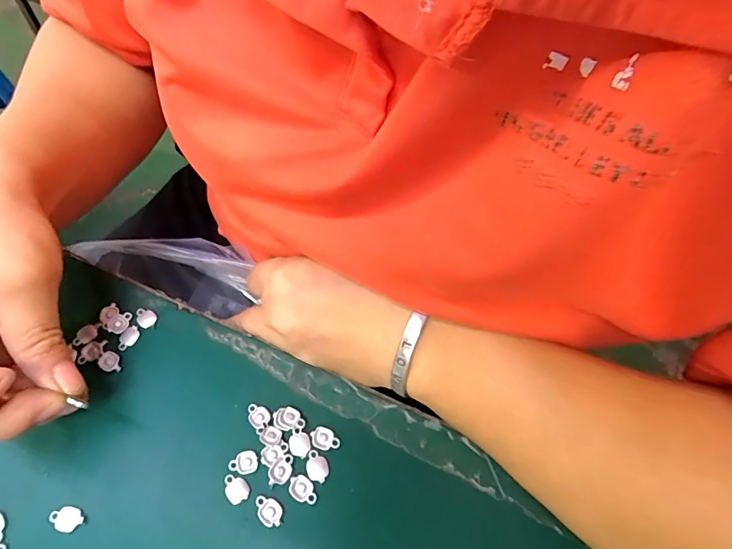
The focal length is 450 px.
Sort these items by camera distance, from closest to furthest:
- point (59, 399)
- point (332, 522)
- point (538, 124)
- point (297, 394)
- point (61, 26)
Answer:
point (538, 124) → point (59, 399) → point (332, 522) → point (297, 394) → point (61, 26)

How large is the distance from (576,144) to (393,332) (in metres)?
0.106

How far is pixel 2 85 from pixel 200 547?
4.090 ft

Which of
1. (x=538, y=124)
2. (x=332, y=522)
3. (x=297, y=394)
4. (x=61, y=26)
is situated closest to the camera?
(x=538, y=124)

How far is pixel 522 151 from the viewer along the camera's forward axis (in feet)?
0.473

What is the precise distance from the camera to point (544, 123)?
13.8 centimetres

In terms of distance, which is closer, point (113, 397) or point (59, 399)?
point (59, 399)

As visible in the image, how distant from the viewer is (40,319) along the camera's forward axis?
0.582 feet

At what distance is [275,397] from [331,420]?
3.0cm

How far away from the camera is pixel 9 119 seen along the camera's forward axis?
0.736 ft

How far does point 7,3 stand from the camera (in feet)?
5.498

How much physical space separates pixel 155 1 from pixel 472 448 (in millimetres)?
247

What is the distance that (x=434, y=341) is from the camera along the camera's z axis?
0.642ft

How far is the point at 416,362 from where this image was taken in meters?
0.198

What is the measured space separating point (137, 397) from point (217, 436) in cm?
4.6

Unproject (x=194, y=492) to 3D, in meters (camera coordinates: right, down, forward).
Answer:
(-0.078, 0.099, 0.195)

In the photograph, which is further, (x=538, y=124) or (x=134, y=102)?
(x=134, y=102)

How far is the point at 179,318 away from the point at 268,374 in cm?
6.1

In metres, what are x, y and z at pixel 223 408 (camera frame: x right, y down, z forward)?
(-0.071, 0.067, 0.217)

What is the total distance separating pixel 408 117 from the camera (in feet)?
0.514

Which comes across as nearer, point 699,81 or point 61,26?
point 699,81

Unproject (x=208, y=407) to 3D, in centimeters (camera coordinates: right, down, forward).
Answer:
(-7.9, 6.6, 21.6)

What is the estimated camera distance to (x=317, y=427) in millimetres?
214
